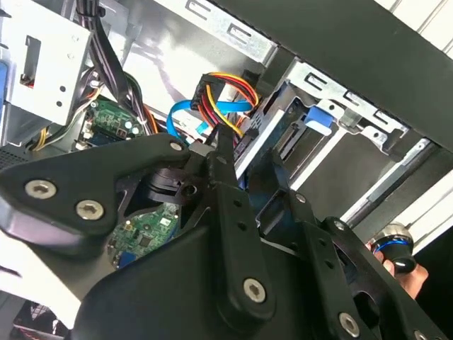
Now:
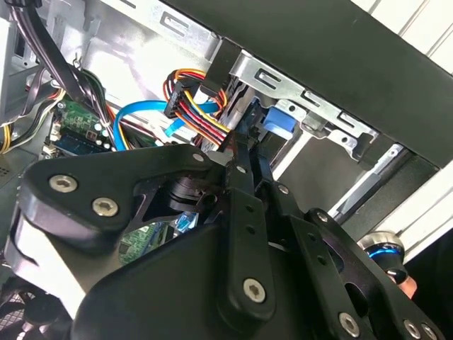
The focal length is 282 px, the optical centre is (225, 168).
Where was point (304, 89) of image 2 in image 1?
[347, 90]
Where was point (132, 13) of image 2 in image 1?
[203, 24]
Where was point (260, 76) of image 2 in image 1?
[309, 79]
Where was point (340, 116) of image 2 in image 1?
[376, 114]
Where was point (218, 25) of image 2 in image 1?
[278, 35]
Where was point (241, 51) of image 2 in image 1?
[294, 57]
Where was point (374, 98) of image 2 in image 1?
[408, 98]
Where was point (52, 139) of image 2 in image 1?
[85, 136]
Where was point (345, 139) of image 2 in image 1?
[377, 134]
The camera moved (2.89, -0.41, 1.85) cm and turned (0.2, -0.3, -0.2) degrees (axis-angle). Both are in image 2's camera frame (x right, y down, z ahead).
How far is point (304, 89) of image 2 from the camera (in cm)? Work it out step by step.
Same point in image 1: (347, 90)
Lens distortion: small
Corrected for the turn = (347, 90) rotated by (-0.2, 0.3, 0.2) degrees = (349, 91)
Parallax in x = 349 − 304 = 45 px
Pixels from centre = 349 − 225 = 124 px
Depth = (focal length × move right − pixels from centre × move ahead) ÷ parallax = (282 × 2.89 − 124 × 1.85) ÷ 45 = (814.98 − 229.4) ÷ 45 = 585.58 ÷ 45 = 13.0 cm
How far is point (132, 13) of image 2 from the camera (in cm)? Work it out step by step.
Same point in image 1: (203, 24)
Lens distortion: small
Corrected for the turn = (203, 24) rotated by (-0.2, 0.3, 0.2) degrees = (205, 25)
Parallax in x = 205 − 132 = 73 px
Pixels from centre = 205 − 225 = -20 px
Depth = (focal length × move right − pixels from centre × move ahead) ÷ parallax = (282 × 2.89 − (-20) × 1.85) ÷ 73 = (814.98 − (-37)) ÷ 73 = 851.98 ÷ 73 = 11.7 cm
